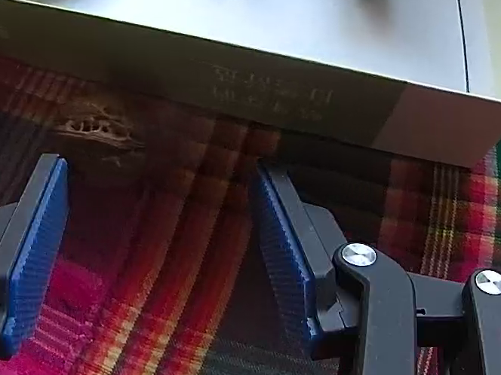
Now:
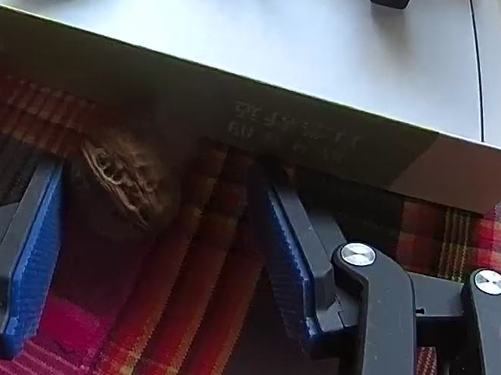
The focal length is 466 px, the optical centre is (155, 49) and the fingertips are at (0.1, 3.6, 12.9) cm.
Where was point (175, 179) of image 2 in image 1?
[169, 147]
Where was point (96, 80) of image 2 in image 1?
[95, 60]
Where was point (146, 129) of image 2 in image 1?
[141, 103]
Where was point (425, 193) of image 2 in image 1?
[411, 149]
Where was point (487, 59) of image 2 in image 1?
[469, 21]
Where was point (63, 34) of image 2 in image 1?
[65, 18]
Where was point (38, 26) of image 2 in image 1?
[42, 13]
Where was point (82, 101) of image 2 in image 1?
[83, 81]
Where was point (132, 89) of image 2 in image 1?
[128, 66]
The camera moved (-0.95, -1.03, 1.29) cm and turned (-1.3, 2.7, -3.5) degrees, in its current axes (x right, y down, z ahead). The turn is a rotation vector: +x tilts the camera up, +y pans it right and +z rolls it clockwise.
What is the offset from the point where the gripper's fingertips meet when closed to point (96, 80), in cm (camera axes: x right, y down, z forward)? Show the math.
In image 1: (95, 60)
Lens distortion: small
Corrected for the turn = (95, 60) rotated by (1.3, -2.7, 3.5) degrees = (72, 45)
Parallax in y = 45 - 80 = -35 px
Pixels from centre = 45 - 49 = -4 px
Depth = (focal length * move down - pixels from centre * move ahead) / parallax = (466 * (-1.03) - (-4) * 1.29) / (-35) = (-479.98 - (-5.16)) / (-35) = -474.82 / (-35) = 13.6 cm
Right of the camera = (x - centre x) * depth / focal length = (96 - 155) * 13.6 / 466 = -1.7 cm
Down from the camera = (y - centre y) * depth / focal length = (80 - 49) * 13.6 / 466 = 0.9 cm
From the fingertips = (right, down, depth) - fingertips = (-1.7, 0.9, 13.6) - (0.1, 3.6, 12.9) = (-1.8, -2.7, 0.7) cm
Between the fingers? no
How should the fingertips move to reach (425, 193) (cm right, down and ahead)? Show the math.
In image 1: (411, 149)
Lens distortion: too large to triangulate
Estimated depth: about 11.2 cm
Right of the camera: about 7.7 cm
Down from the camera: about 4.1 cm
From the fingertips = (right, down, depth) - fingertips = (7.7, 4.1, 11.2) - (0.1, 3.6, 12.9) = (7.6, 0.5, -1.7) cm
Between the fingers? no
